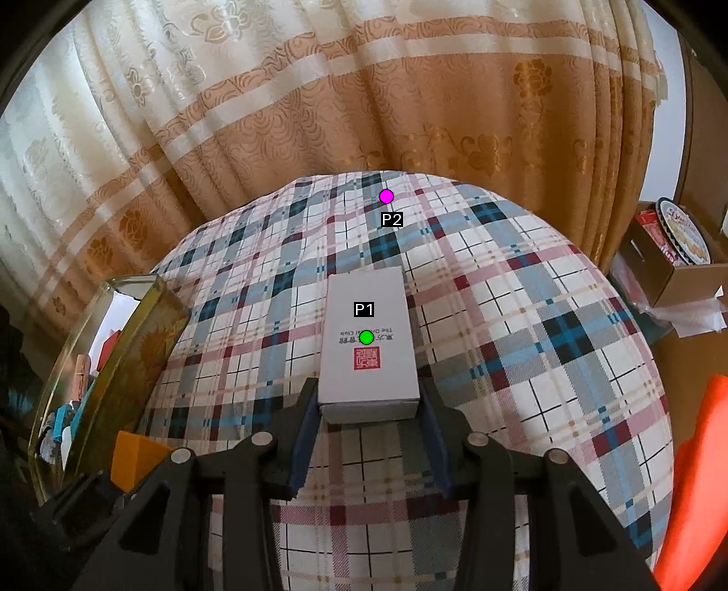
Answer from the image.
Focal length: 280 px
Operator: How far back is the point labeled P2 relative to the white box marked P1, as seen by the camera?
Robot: 11.5 cm
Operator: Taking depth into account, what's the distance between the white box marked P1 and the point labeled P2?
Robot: 16.2 cm
